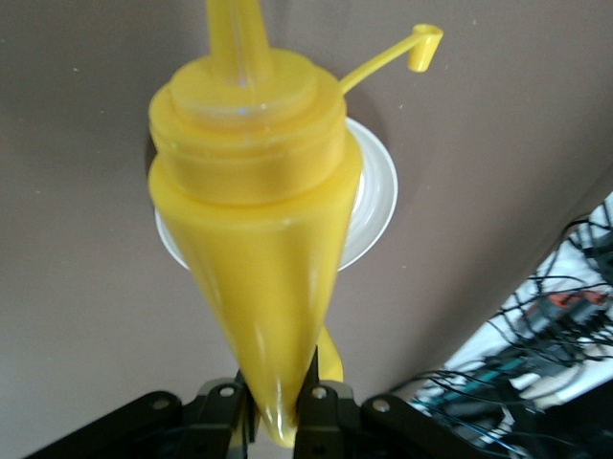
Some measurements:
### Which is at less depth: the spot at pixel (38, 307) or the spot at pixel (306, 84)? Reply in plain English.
From the camera's viewpoint, the closer of the spot at pixel (38, 307) and the spot at pixel (306, 84) is the spot at pixel (306, 84).

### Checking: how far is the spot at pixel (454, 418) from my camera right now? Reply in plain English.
By my estimate, the spot at pixel (454, 418) is 31.9 inches from the camera.

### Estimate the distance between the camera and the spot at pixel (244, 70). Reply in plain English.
The distance between the lens and the spot at pixel (244, 70) is 2.7 inches.

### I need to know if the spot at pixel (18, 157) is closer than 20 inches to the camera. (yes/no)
yes

